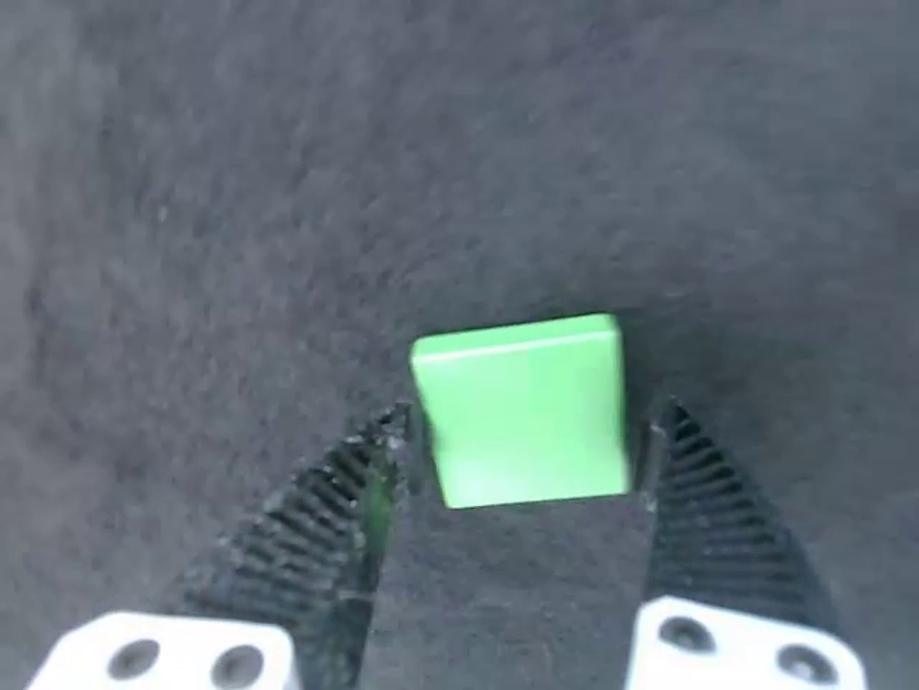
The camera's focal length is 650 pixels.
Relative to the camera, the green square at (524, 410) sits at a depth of 11.8 cm.
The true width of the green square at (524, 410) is 3.6 cm.
